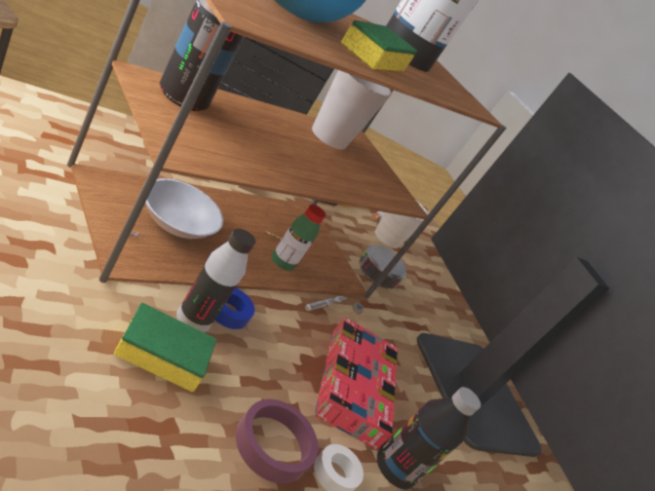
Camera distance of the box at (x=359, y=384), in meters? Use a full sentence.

Along the camera's viewing axis, the box at (x=359, y=384) is 0.832 m out.

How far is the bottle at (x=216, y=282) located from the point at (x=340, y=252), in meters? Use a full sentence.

Measured point to point, the bottle at (x=216, y=282) and the point at (x=340, y=252) are 0.413 m apart.

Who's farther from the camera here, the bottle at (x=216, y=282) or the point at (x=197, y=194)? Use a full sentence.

Depth comparison of the bottle at (x=216, y=282) and the point at (x=197, y=194): the farther is the point at (x=197, y=194).

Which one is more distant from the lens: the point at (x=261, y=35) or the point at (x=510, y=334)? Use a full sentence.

When the point at (x=261, y=35) and the point at (x=510, y=334) are compared by camera distance, the farther is the point at (x=510, y=334).

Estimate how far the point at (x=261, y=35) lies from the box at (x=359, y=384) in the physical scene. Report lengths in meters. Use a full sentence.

A straight line from the box at (x=359, y=384) to the point at (x=261, y=35) would be 0.455 m long.

